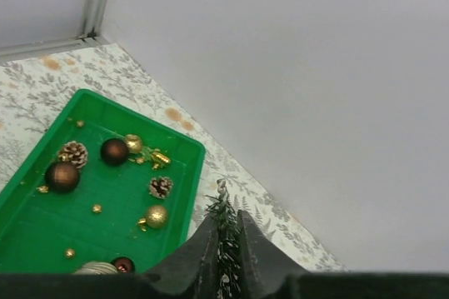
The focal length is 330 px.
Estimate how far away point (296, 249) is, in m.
0.686
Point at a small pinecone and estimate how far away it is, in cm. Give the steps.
Position in the image: (73, 151)
Edges: (62, 147), (86, 159)
Apparent span = √((86 − 62)² + (159 − 147)²) = 27 px
Real span ≈ 4.0 cm
Distance = focal length × real span / apparent span = 330 × 4.0 / 27 = 48.9 cm
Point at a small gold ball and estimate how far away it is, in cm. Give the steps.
Position in the image: (132, 140)
Edges: (130, 134), (138, 152)
Apparent span = √((138 − 130)² + (152 − 134)²) = 20 px
Real span ≈ 3.6 cm
Distance = focal length × real span / apparent span = 330 × 3.6 / 20 = 59.4 cm
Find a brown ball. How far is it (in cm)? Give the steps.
Position in the image: (114, 150)
Edges: (100, 151), (128, 151)
Apparent span = 128 − 100 = 28 px
Real span ≈ 4.6 cm
Distance = focal length × real span / apparent span = 330 × 4.6 / 28 = 54.2 cm
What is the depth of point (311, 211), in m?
0.711
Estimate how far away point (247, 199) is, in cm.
69.7
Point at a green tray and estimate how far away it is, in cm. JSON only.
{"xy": [27, 229], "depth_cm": 44.2}
